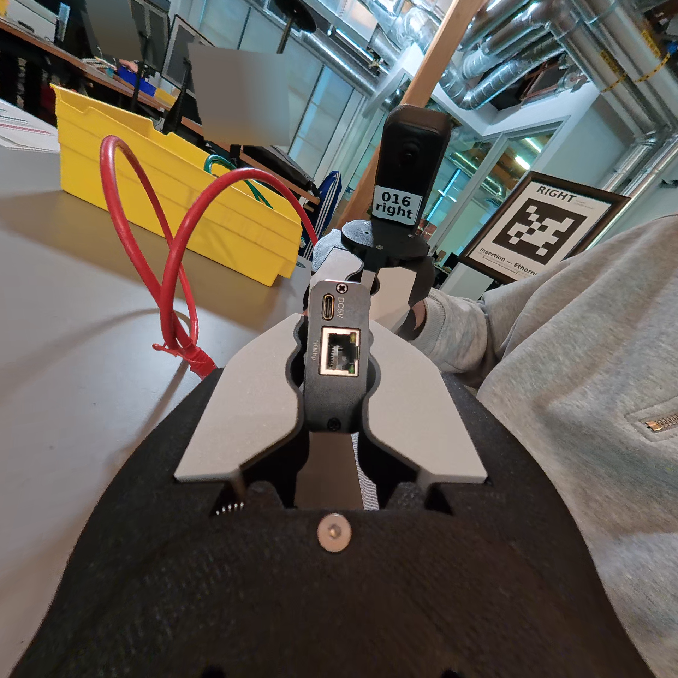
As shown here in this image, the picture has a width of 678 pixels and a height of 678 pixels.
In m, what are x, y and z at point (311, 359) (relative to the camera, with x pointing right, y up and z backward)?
(-0.010, -0.007, -0.102)

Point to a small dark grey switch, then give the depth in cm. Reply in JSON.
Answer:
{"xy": [339, 367], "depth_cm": 10.1}

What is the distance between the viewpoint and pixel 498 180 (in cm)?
399.2

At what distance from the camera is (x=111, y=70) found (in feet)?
9.22

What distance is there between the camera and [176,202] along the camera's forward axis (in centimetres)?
34.9

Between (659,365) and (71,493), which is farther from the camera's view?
(659,365)

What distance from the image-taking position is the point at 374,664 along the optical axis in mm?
37

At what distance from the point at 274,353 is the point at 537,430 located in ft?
0.91

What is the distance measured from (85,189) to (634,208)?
3.50m

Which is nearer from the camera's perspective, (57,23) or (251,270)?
(251,270)

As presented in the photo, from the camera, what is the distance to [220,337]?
0.27 metres

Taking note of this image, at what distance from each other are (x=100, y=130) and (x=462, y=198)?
4089 millimetres

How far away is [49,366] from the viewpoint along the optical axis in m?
0.16

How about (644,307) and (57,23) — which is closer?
(644,307)

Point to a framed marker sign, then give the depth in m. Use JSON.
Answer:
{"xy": [539, 227], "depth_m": 0.753}

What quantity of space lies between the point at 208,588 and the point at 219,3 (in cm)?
745.0

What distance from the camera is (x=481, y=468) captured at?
6.4 centimetres

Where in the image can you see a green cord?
(213, 161)

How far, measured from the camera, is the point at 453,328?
1.226 ft

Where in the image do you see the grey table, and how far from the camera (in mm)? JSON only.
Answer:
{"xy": [91, 367], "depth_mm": 175}

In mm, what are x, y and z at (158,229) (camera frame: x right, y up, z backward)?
(-233, 141, -367)

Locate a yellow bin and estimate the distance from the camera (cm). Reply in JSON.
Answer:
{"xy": [165, 190], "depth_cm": 34.1}
